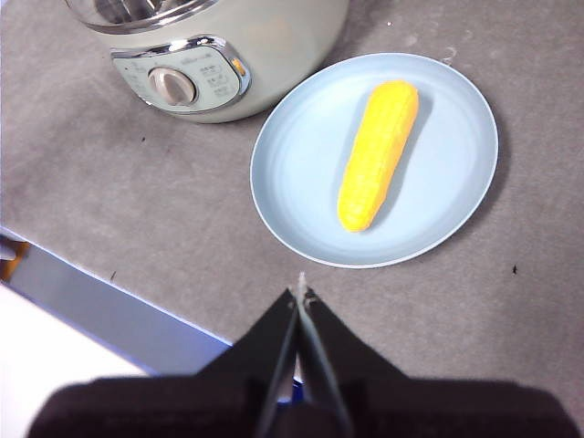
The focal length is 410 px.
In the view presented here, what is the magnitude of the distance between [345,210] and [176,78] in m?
0.177

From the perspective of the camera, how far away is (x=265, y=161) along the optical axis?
37.5 centimetres

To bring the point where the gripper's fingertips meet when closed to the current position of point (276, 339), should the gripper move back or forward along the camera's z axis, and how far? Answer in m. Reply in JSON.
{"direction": "back", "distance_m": 0.039}

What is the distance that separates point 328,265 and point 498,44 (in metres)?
0.251

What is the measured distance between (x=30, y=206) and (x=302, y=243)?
0.346m

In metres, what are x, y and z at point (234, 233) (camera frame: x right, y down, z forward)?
(-0.059, 0.014, 0.374)

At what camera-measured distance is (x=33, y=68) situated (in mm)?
600

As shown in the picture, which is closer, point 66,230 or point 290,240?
point 290,240

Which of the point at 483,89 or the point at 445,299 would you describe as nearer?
the point at 445,299

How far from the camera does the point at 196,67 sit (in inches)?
13.09

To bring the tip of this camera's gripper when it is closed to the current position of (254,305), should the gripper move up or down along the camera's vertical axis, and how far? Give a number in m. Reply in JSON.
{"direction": "down", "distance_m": 0.046}

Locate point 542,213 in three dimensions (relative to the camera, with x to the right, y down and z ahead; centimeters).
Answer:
(17.4, -0.3, 29.6)

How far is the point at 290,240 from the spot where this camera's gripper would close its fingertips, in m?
0.198

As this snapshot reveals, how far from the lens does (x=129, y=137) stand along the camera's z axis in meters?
0.473

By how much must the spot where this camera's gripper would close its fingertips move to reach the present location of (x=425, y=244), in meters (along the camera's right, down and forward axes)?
(0.091, -0.007, 0.163)

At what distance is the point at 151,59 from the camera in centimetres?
33.2

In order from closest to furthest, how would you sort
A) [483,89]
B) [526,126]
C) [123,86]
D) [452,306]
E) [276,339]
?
[276,339] < [452,306] < [526,126] < [483,89] < [123,86]

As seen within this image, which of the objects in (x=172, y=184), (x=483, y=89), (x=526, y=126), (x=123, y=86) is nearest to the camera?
(x=526, y=126)

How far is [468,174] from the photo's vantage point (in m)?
0.319

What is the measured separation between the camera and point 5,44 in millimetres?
663

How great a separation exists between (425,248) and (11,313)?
0.421m

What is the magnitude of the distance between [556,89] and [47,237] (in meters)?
0.506

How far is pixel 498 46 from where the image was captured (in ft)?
1.195

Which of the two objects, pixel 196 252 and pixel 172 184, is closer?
pixel 196 252

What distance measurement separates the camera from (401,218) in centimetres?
32.4

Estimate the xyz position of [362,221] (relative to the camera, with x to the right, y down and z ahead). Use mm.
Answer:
(48, 3, 308)

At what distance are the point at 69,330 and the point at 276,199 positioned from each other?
241 mm
